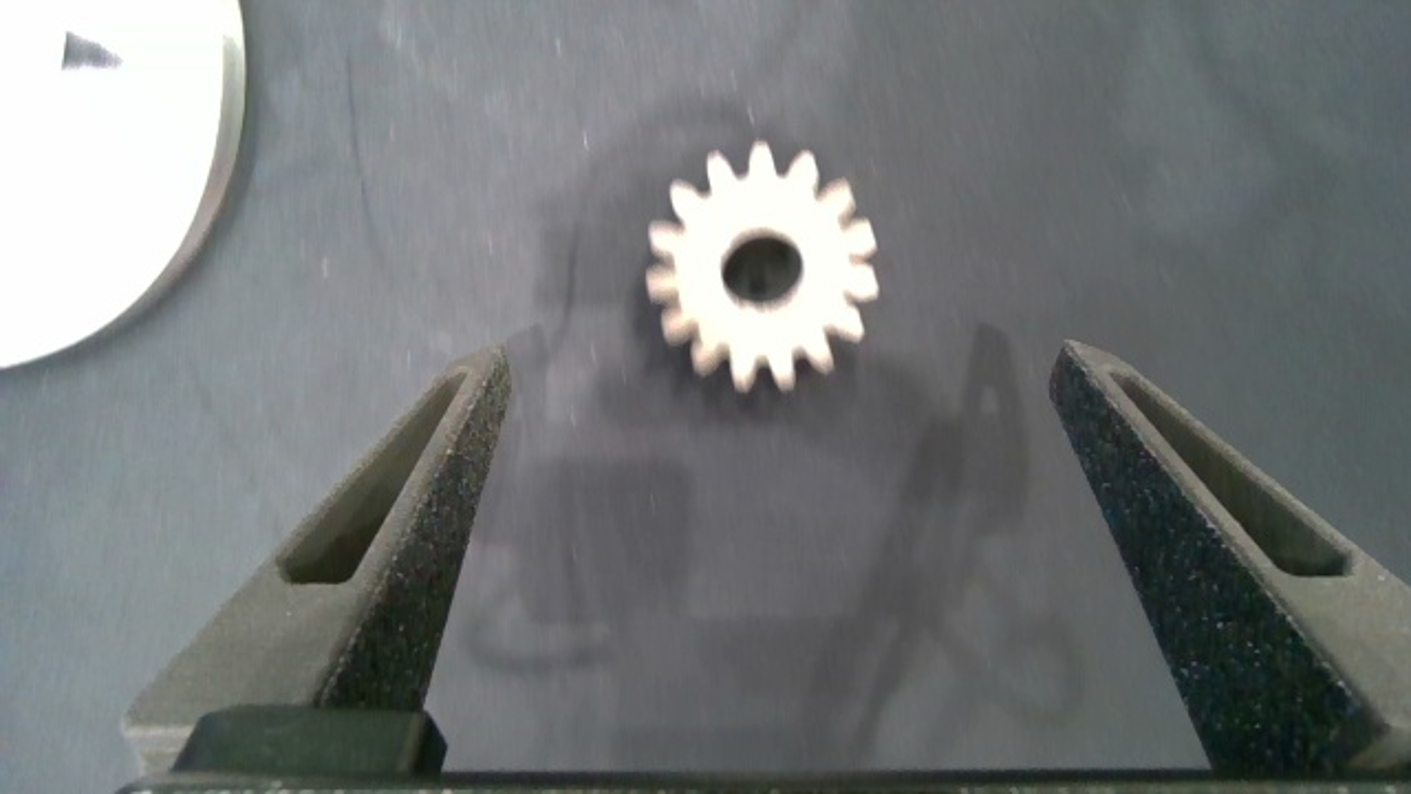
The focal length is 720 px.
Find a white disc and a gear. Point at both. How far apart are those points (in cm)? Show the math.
White disc: at (120, 67), depth ≈ 13.3 cm
Gear: at (761, 208), depth ≈ 12.7 cm
Difference in the image plane ≈ 12.2 cm
Depth difference = 13.3 - 12.7 = 0.6 cm
Distance = √(difference in the image plane² + depth difference²) = √(12.2² + 0.6²) = 12.2 cm
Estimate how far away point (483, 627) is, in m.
0.174
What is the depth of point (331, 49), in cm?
13.9
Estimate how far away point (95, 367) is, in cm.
15.6
